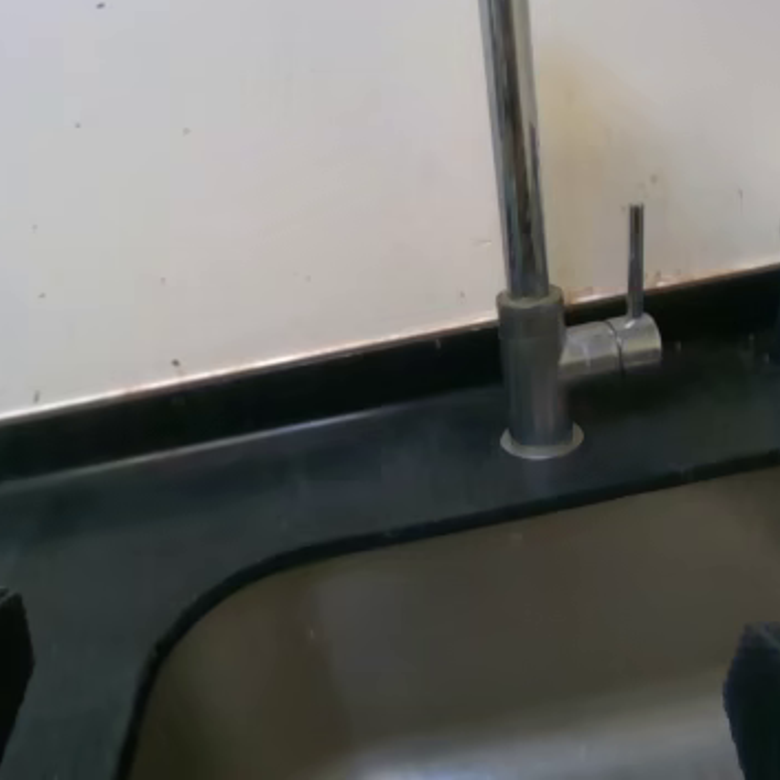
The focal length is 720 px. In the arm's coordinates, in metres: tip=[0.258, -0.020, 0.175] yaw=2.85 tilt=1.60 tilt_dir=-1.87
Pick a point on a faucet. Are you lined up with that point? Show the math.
Faucet: pixel (525, 250)
Spot straight below the gripper: below the picture
Gap right in the picture ≈ 0.065 m
Gap up in the picture ≈ 0.301 m
Picture right, in the arm's axes = (cos(yaw), sin(yaw)) = (cos(2.85), sin(2.85)) = (-0.958, 0.287)
Picture up, in the arm's axes = (-sin(yaw), cos(yaw)) = (-0.287, -0.958)
Move = gap right * picture right + gap up * picture up = 0.065 * (-0.958, 0.287) + 0.301 * (-0.287, -0.958) = (-0.149, -0.270) m
Target = tip + move = (0.258, -0.020) + (-0.149, -0.270) = (0.109, -0.290) m
Distance to move = sqrt((-0.149)^2 + (-0.270)^2) = 0.308 m
Lined up (within 0.02 m)? 0.308 >= 0.02, so no
